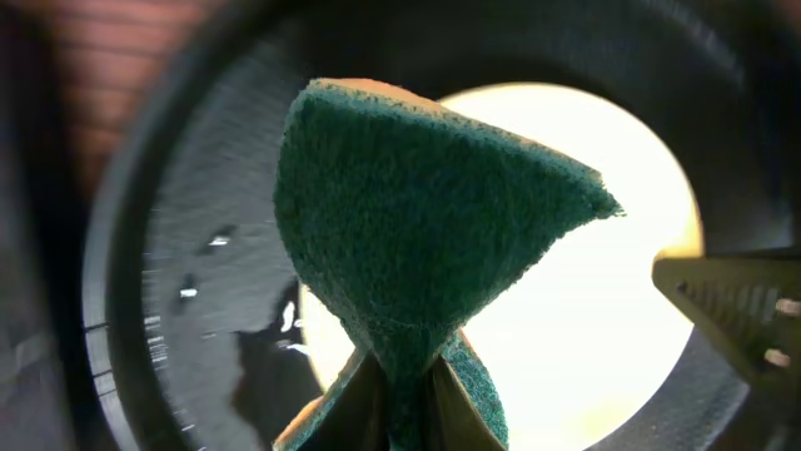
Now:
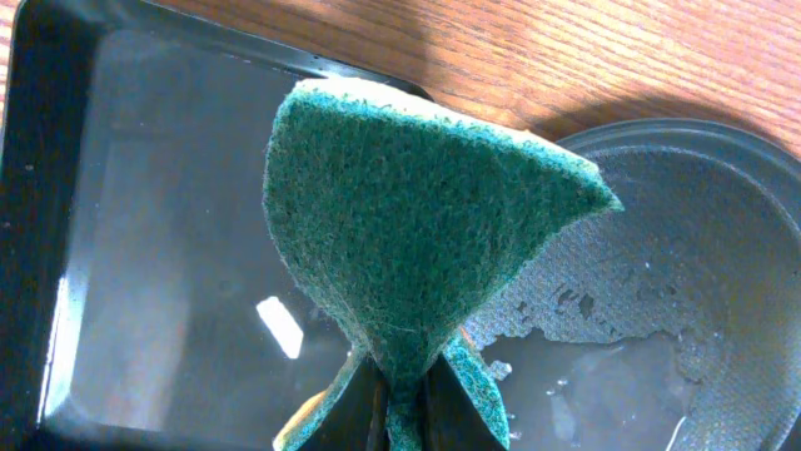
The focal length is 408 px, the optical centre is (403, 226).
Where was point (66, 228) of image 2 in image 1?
out of view
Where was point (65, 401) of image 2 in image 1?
out of view
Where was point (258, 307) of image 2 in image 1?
out of view
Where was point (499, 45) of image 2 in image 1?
out of view
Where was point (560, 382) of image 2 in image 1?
hidden
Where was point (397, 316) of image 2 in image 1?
moved
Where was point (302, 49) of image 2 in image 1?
out of view
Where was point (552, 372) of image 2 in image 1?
hidden
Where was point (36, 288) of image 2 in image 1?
out of view
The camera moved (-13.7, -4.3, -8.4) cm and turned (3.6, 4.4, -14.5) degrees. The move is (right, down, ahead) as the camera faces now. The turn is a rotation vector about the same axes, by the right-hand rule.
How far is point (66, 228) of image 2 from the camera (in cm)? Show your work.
Match in image 1: out of view, so can't triangulate
Depth by eye ~ 21.7 cm
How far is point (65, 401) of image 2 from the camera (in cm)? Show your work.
Match in image 1: out of view, so can't triangulate
Depth by eye ~ 23.9 cm
